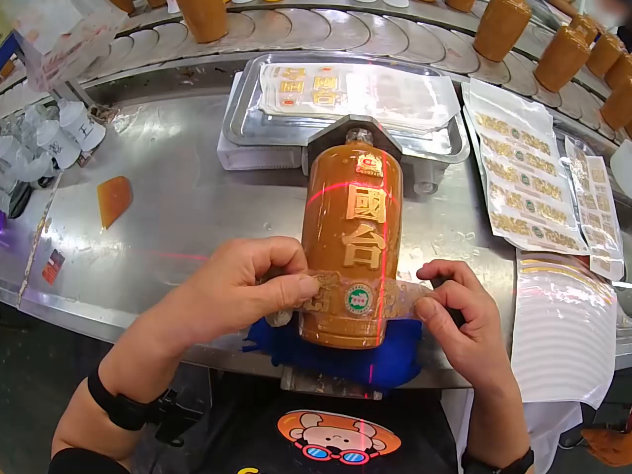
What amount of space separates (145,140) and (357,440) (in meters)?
0.505

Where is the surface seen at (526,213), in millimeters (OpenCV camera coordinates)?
(307, -42, 366)

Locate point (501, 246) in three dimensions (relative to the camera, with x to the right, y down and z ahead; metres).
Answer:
(0.252, 0.007, 0.357)

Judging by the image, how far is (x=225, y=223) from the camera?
367 millimetres

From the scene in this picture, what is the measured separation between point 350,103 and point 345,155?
0.154 meters

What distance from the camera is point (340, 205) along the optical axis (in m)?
0.227

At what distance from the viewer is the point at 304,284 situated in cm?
21.5

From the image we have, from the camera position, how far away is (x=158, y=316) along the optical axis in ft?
0.620

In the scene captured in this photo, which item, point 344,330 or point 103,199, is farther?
point 103,199

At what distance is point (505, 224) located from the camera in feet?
1.148

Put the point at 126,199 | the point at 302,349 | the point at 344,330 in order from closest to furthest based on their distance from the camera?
1. the point at 344,330
2. the point at 302,349
3. the point at 126,199

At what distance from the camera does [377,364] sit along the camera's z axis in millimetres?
253

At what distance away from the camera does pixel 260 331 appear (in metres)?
0.299

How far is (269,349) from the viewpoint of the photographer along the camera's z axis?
0.286 metres

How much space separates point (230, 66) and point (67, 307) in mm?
467

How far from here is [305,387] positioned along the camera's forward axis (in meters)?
0.280

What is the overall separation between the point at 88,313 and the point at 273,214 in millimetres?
285

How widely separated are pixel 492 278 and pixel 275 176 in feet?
1.029

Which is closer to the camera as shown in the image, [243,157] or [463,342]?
[463,342]

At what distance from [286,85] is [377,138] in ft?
0.599

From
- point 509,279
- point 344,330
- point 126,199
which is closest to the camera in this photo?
point 344,330

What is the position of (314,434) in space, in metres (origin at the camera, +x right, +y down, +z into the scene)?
(0.001, 0.184, 0.240)

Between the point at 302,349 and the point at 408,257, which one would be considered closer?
the point at 302,349
